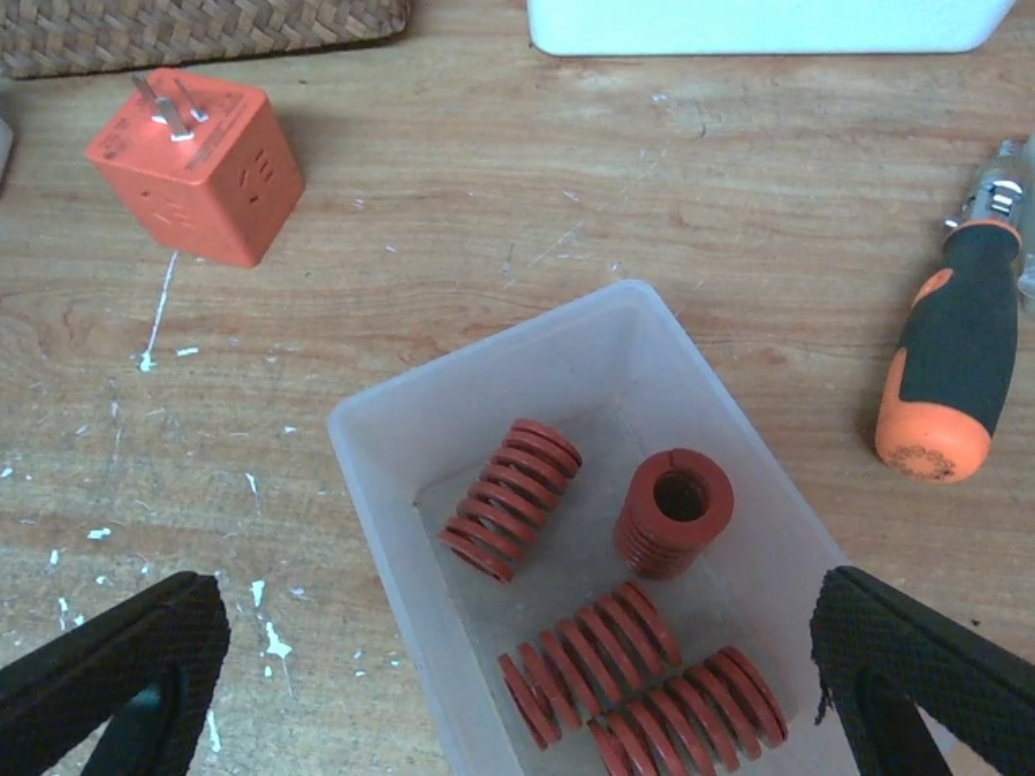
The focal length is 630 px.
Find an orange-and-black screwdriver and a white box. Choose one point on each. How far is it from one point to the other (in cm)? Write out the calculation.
Orange-and-black screwdriver: pixel (950, 372), depth ≈ 21.7 cm
White box: pixel (570, 28), depth ≈ 34.2 cm
Gap in the image plane ≈ 22.6 cm
Depth gap = 34.2 - 21.7 = 12.5 cm
Total distance = sqrt(gap in the image plane^2 + depth gap^2) = sqrt(22.6^2 + 12.5^2) = 25.8 cm
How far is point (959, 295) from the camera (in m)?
0.236
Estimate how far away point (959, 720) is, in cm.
6.4
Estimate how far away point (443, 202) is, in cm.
31.7
